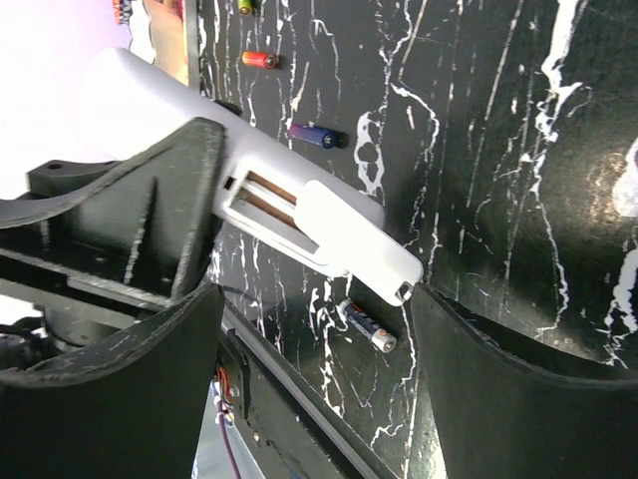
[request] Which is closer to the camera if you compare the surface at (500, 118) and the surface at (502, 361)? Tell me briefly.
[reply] Should be the surface at (502, 361).
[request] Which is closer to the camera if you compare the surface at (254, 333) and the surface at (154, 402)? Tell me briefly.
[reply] Should be the surface at (154, 402).
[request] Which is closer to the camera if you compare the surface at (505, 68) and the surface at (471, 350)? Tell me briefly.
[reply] Should be the surface at (471, 350).
